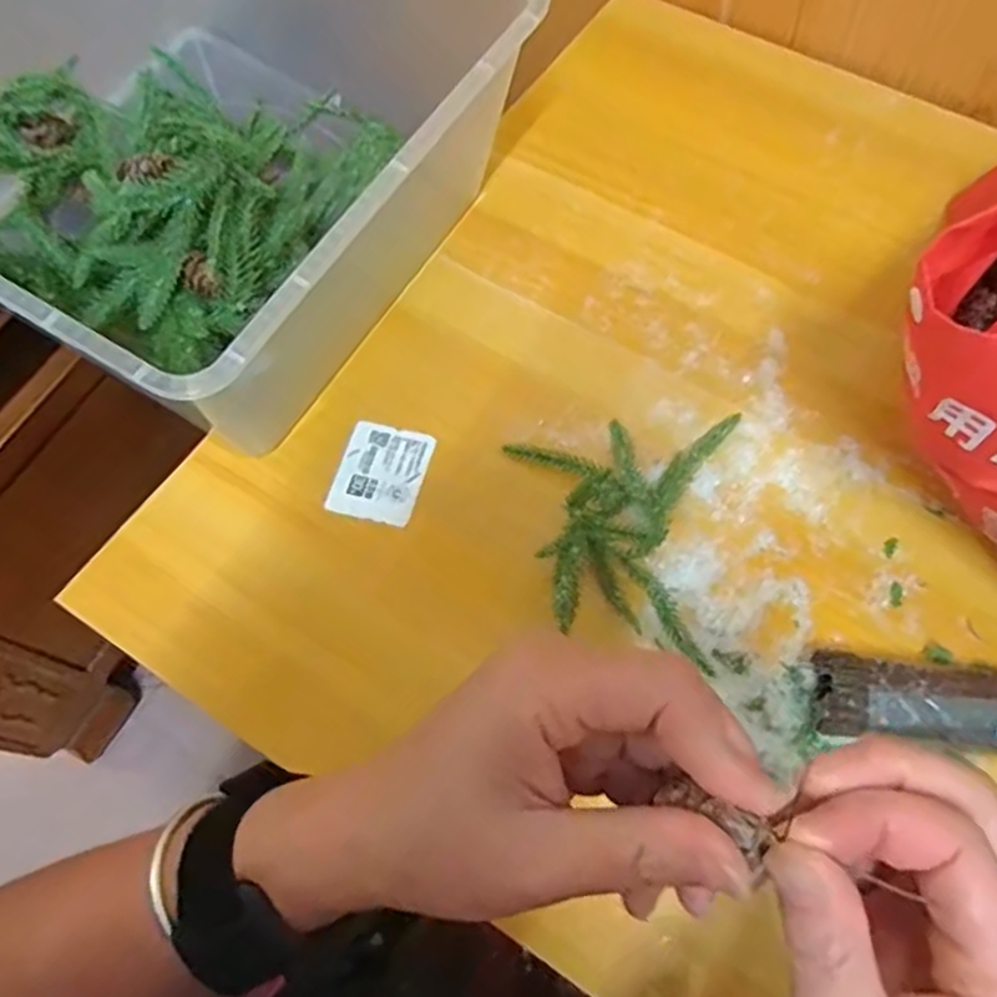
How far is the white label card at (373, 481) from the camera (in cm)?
44.7
